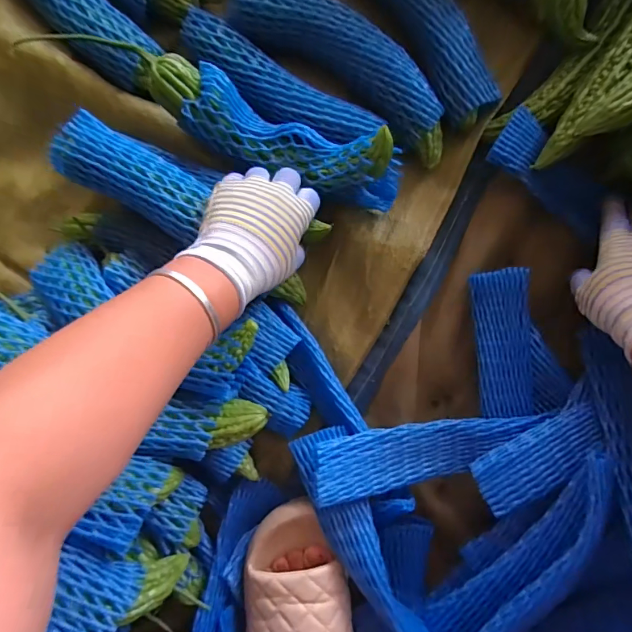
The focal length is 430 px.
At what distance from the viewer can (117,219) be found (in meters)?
0.439

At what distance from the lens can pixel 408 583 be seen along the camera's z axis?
1.398 feet

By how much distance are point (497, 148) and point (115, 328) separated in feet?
1.198

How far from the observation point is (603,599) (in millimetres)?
356

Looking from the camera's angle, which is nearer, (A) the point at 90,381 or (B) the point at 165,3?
(A) the point at 90,381

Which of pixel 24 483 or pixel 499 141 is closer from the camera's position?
pixel 24 483

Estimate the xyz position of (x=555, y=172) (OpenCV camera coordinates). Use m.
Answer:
(0.232, -0.139, 0.416)

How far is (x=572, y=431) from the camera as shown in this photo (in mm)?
374

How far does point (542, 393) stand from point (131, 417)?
0.363 metres

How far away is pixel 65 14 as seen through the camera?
431mm

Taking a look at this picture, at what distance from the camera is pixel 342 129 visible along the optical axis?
1.366ft

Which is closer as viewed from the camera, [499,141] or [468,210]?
[499,141]

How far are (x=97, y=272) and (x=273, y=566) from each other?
0.336m

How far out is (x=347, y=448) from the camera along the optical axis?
1.259 feet

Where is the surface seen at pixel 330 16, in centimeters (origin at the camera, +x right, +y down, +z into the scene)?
(1.4, -28.7, 41.2)

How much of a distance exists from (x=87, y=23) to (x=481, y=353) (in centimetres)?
50.8

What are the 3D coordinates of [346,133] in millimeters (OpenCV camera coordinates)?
(30, -177, 417)

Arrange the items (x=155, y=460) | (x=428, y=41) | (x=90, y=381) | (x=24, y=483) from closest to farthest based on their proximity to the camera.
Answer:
(x=24, y=483) → (x=90, y=381) → (x=155, y=460) → (x=428, y=41)

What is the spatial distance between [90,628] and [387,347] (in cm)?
33.6

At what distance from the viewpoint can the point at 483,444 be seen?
1.306 feet

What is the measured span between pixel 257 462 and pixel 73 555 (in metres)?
0.177

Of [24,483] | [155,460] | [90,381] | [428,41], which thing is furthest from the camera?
[428,41]

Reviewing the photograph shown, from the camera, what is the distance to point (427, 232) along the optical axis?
1.425 feet
